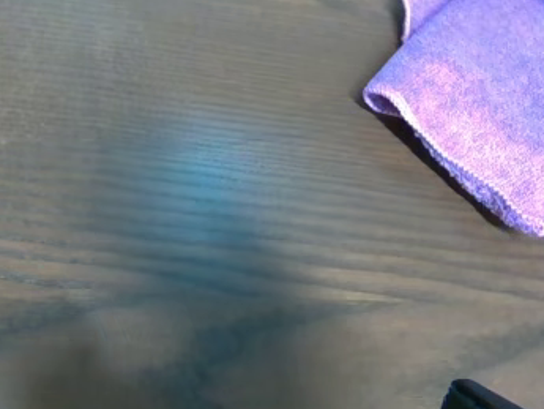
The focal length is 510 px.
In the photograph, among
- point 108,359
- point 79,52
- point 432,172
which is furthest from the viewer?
point 432,172

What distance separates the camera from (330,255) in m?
0.233

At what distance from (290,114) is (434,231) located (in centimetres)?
9.0

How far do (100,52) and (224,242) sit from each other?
0.380 feet

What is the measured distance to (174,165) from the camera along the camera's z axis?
0.230 m

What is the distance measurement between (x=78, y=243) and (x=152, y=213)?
34mm

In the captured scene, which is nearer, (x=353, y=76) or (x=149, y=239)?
(x=149, y=239)

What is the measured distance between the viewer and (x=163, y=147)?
233 mm

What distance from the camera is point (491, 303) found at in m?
0.246

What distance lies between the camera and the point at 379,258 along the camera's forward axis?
24.0 cm

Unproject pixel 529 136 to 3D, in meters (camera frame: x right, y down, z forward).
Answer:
(0.124, -0.033, 0.271)

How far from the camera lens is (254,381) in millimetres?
196

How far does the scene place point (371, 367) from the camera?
21.3 centimetres

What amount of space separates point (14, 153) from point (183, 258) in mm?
86

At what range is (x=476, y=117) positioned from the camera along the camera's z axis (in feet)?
0.885

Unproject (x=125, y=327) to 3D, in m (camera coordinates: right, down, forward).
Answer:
(-0.056, 0.047, 0.189)

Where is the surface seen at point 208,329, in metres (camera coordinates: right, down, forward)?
(-0.025, 0.049, 0.199)

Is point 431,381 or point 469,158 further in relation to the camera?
point 469,158

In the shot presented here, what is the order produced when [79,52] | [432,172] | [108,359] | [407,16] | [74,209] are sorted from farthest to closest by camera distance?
1. [407,16]
2. [432,172]
3. [79,52]
4. [74,209]
5. [108,359]

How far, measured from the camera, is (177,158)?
9.13 inches

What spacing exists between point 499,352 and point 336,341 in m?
0.075

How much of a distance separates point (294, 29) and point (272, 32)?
1.4 cm

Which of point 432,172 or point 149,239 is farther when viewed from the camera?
point 432,172
